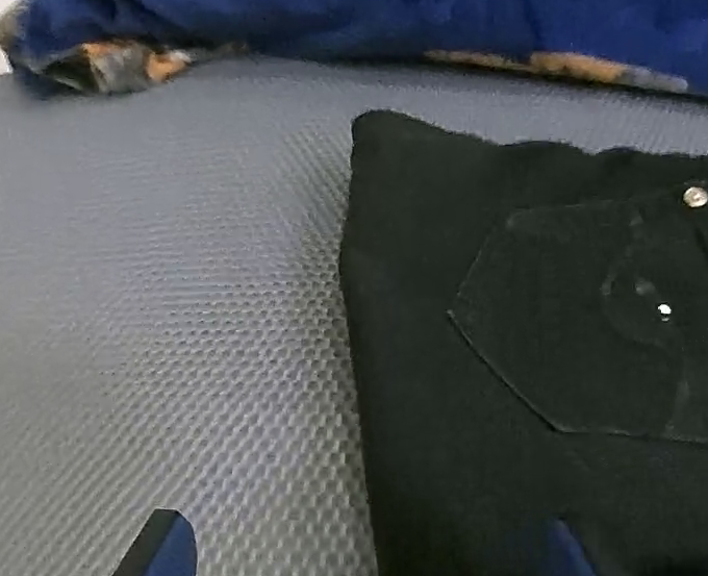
Compute the depth of the point at (281, 359) in camera coordinates.
=> 25.3 cm
For this image, is the point at (525, 225) less than 60 cm away from the camera? Write 1 for yes and 0 for no.
=> 1
is there a grey mattress here
Write 1 for yes and 0 for no.
=> 1
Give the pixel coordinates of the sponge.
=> Not in the image
